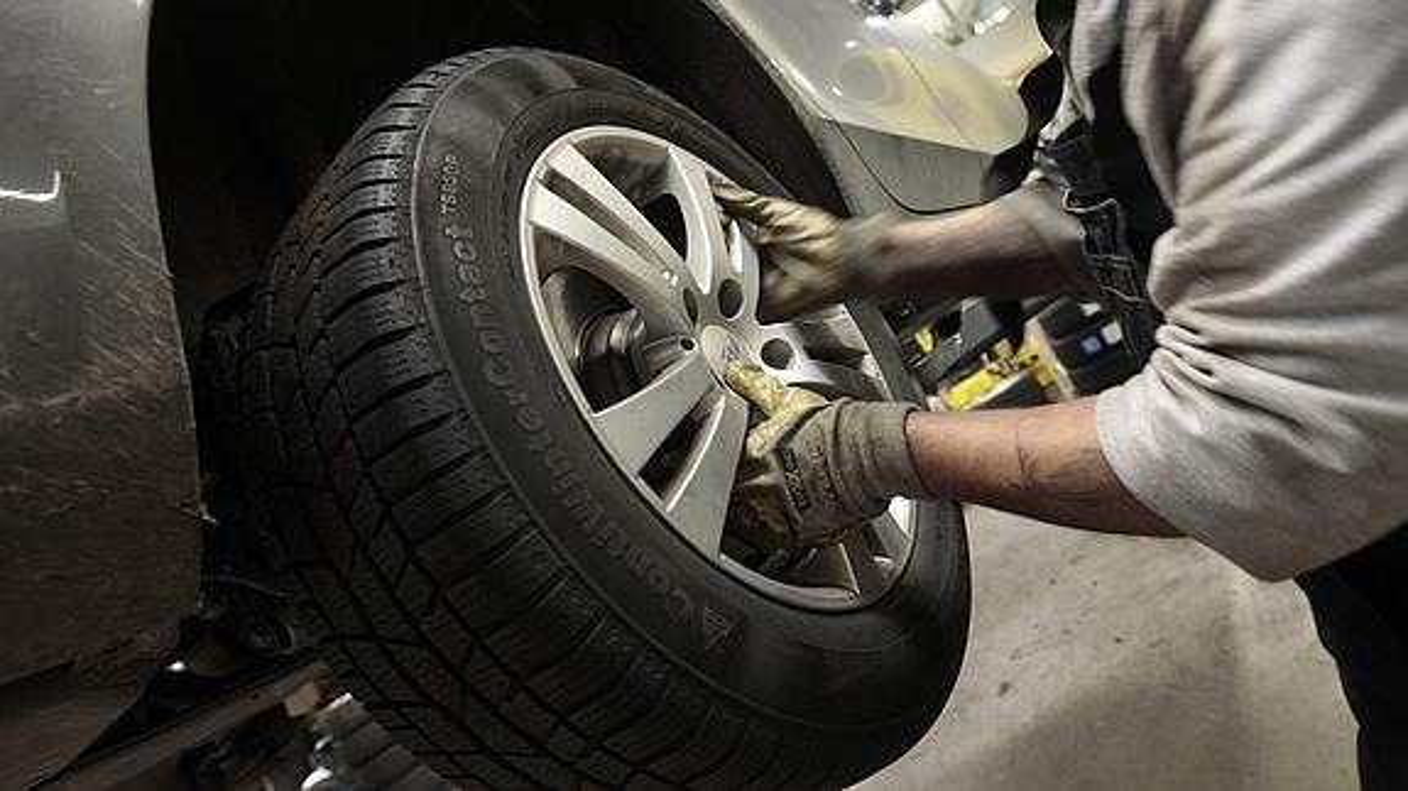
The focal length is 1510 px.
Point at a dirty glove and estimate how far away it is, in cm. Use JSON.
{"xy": [816, 464], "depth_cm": 114.0}
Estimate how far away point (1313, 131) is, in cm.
79.5
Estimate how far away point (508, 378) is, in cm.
98.3
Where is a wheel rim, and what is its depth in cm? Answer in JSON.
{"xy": [677, 344], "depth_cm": 116.6}
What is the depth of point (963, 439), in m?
1.077
